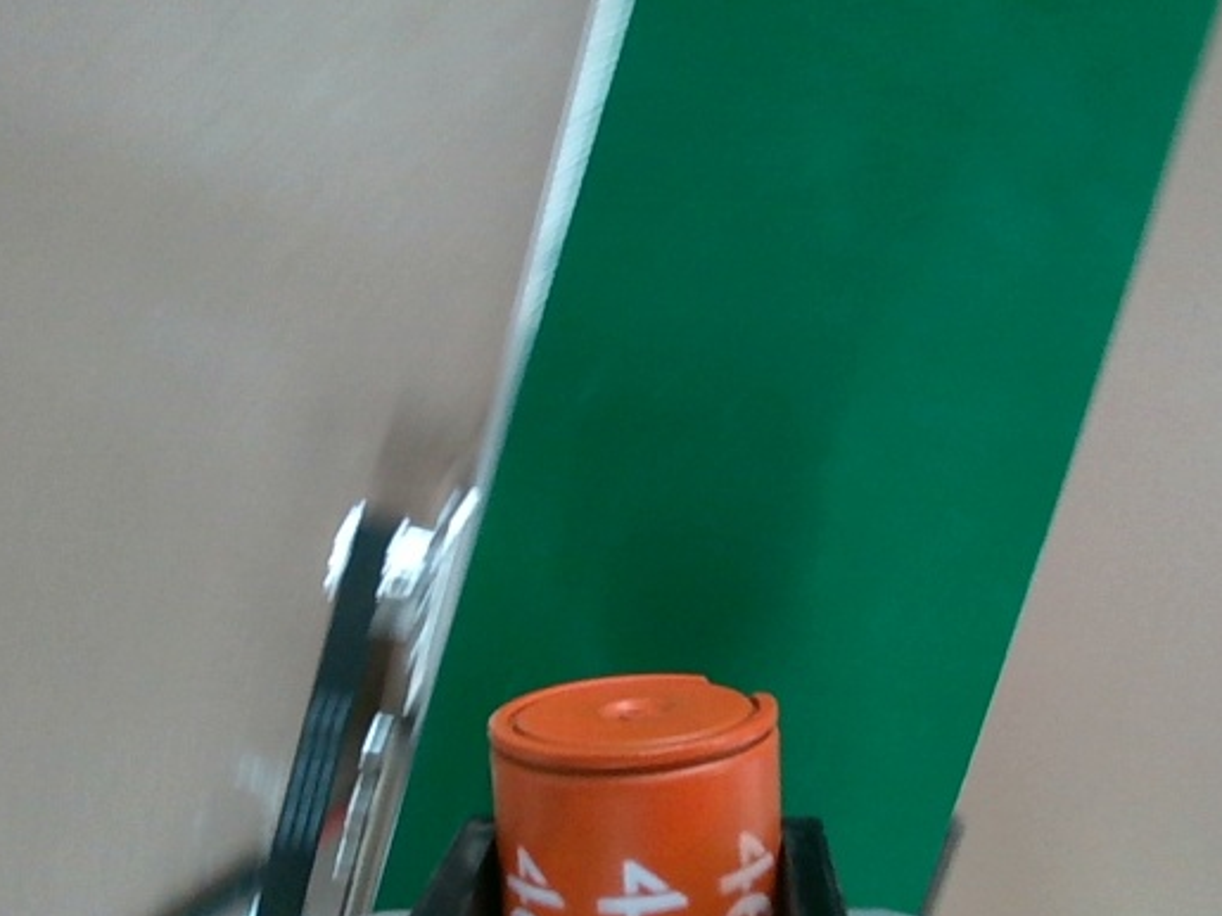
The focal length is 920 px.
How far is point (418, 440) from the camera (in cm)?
26.5
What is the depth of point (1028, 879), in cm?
36.3
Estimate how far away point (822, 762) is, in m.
0.243
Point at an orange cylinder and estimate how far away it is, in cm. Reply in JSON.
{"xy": [639, 867], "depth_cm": 12.9}
